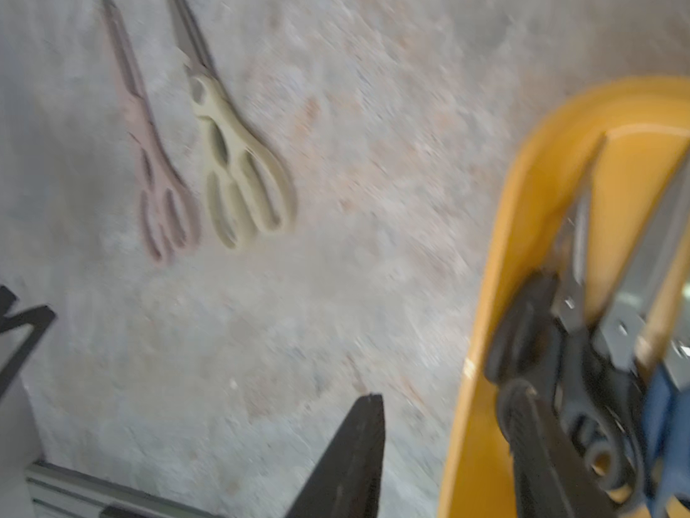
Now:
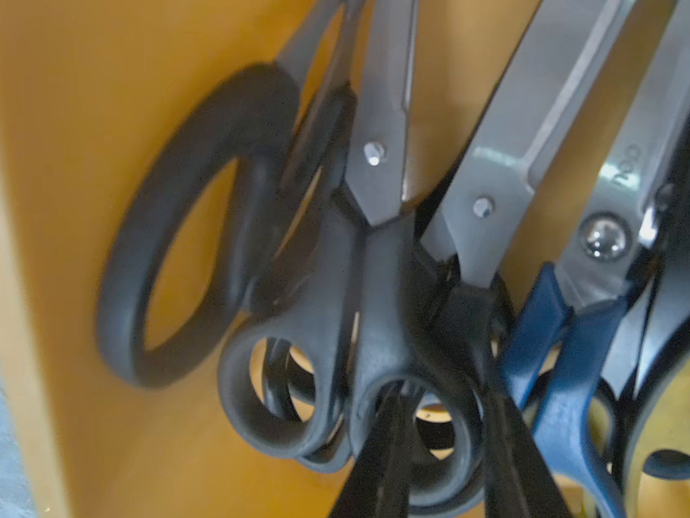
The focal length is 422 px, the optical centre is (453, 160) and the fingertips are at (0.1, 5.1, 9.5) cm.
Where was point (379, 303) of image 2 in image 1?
[577, 371]
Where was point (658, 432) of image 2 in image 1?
out of view
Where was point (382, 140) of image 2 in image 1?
[575, 295]
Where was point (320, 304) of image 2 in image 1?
[551, 369]
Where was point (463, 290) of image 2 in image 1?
[614, 371]
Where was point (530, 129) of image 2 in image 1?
[640, 293]
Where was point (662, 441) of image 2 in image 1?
out of view
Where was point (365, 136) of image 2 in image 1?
[568, 293]
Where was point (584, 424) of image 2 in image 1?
out of view
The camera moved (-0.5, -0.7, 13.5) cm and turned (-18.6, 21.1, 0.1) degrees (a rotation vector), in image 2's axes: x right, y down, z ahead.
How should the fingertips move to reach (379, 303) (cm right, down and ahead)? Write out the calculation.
Match in image 1: (577, 371)
Lens distortion: small, but non-square pixels can throw off triangulation
Depth ≈ 8.9 cm
Right of the camera ≈ -1.5 cm
Down from the camera ≈ 2.8 cm
From the fingertips = (right, down, depth) - fingertips = (-1.5, 2.8, 8.9) - (0.1, 5.1, 9.5) = (-1.6, -2.3, -0.6) cm
Between the fingers? no
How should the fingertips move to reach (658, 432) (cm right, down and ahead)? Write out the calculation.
Match in image 1: out of view, so can't triangulate
Depth ≈ 10.2 cm
Right of the camera ≈ 5.0 cm
Down from the camera ≈ 6.1 cm
From the fingertips = (right, down, depth) - fingertips = (5.0, 6.1, 10.2) - (0.1, 5.1, 9.5) = (4.9, 1.0, 0.7) cm
Between the fingers? maybe
